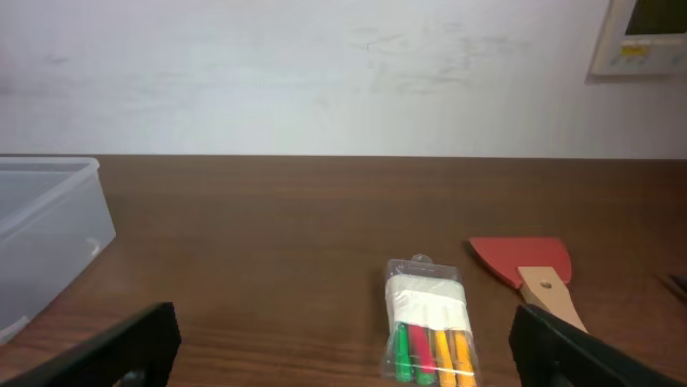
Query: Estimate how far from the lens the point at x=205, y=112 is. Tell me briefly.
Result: 62 cm, roughly.
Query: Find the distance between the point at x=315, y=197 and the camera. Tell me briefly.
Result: Estimated at 50 cm.
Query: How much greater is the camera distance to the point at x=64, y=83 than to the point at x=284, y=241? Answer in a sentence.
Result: It's 20 cm farther away.
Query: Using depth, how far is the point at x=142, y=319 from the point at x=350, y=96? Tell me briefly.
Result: 55 cm
